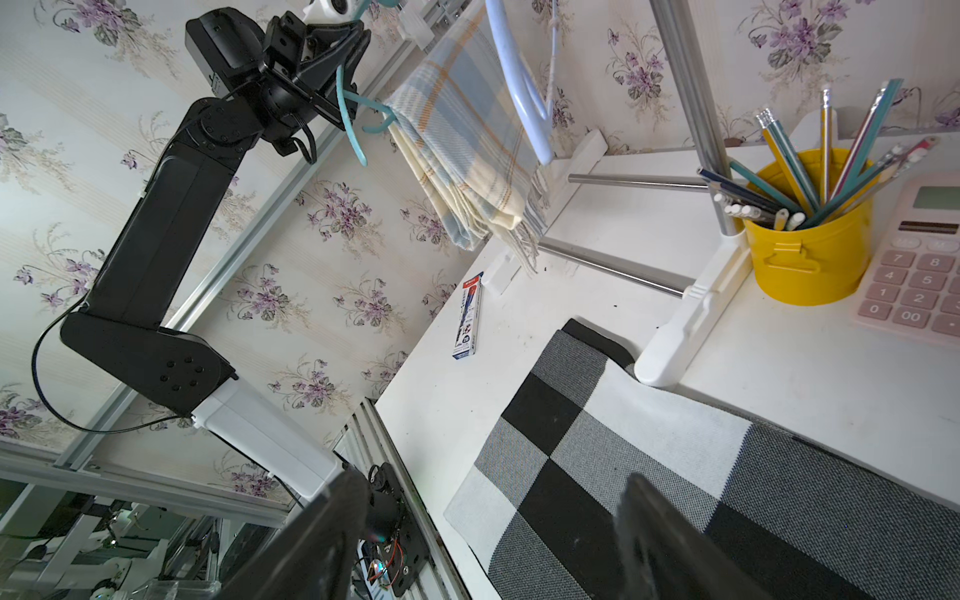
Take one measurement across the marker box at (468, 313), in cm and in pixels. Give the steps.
Actual size ≈ 17.8 cm
Edges: (463, 357), (474, 276)
Size in pixels = √((474 − 463)² + (357 − 276)²) = 82 px
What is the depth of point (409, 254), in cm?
79.4
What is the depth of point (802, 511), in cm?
27.6
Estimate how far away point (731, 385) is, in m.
0.360
